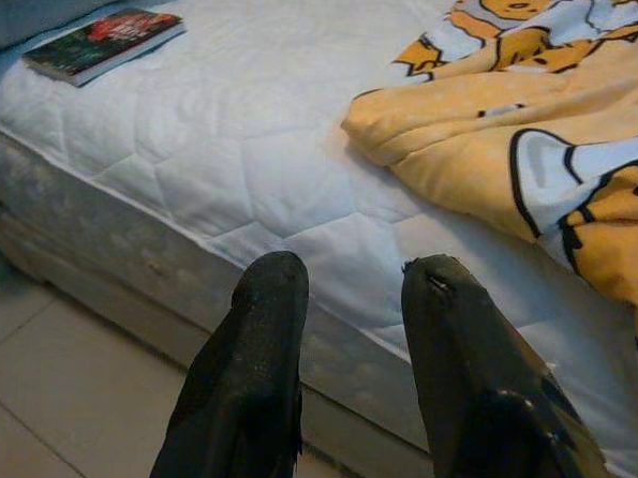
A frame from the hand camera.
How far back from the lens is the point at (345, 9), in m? The camera is 0.697 metres from the point at (345, 9).
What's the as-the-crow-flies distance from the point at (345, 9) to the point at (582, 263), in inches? They're about 23.1 inches apart.
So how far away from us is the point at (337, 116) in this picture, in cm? 45.9 centimetres, roughly.
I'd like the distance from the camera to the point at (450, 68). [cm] About 48.8 centimetres.
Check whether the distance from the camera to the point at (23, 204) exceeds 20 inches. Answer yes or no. Yes.
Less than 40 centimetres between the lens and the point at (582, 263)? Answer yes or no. Yes.
